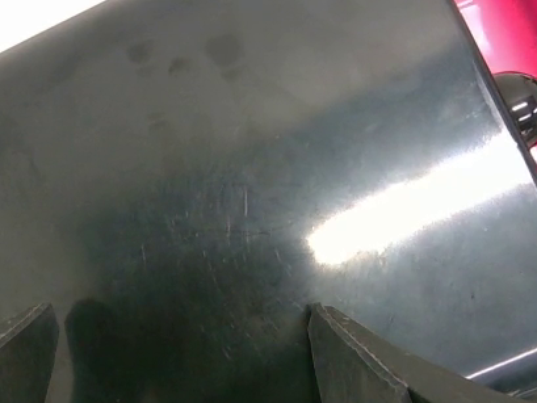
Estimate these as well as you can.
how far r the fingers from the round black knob 13.8 cm.
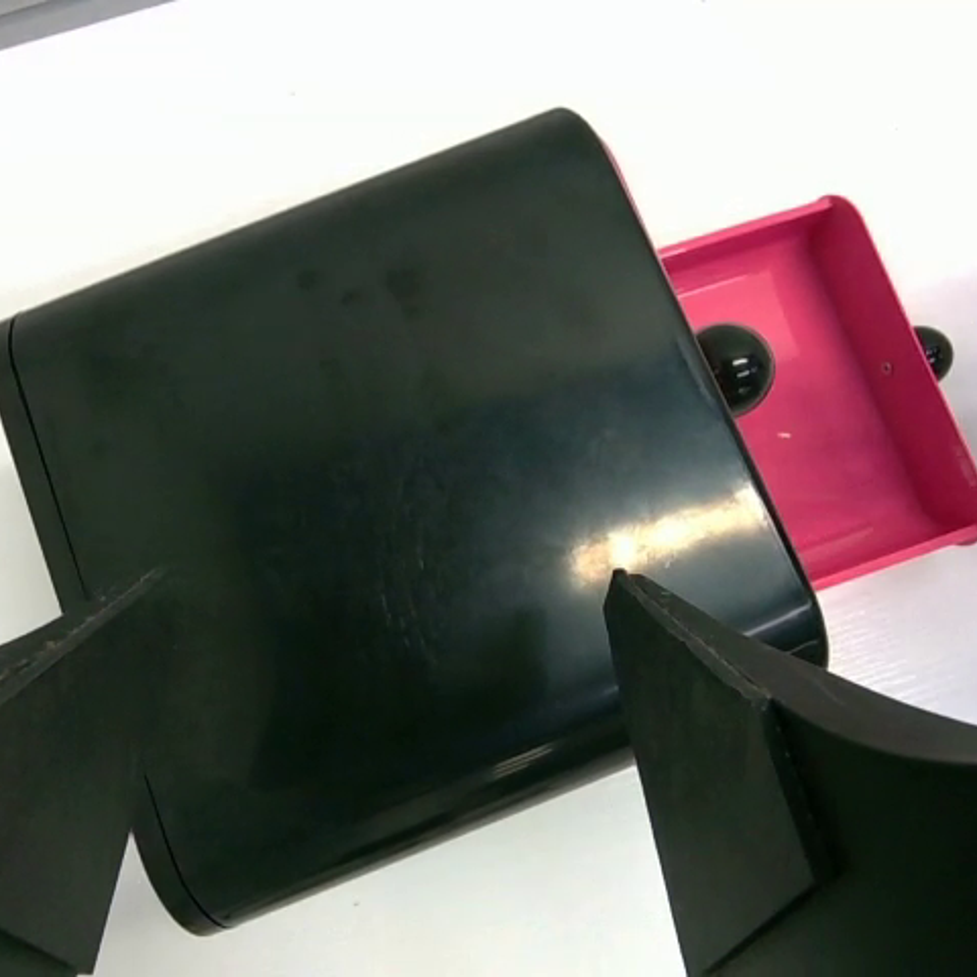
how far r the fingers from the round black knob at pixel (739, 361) 14.9 cm.
